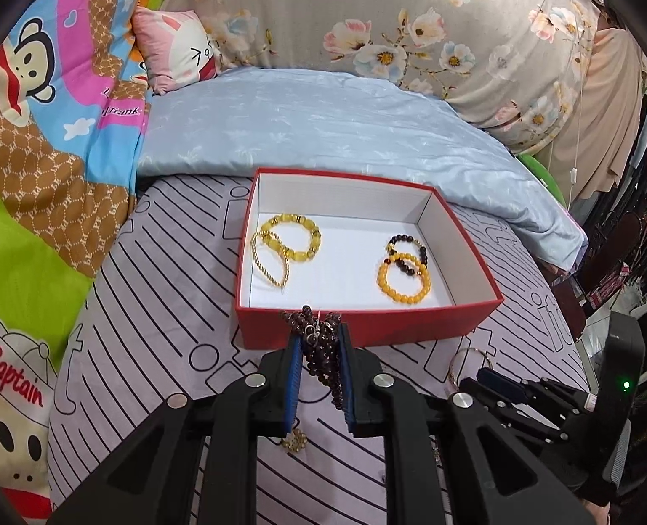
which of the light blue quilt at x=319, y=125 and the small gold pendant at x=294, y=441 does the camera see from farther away light blue quilt
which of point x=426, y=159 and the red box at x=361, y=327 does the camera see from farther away point x=426, y=159
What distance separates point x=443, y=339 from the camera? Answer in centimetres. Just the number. 23.6
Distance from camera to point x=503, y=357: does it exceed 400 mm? Nope.
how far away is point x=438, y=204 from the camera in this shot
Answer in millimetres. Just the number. 306
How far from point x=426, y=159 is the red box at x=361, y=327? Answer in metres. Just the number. 0.396
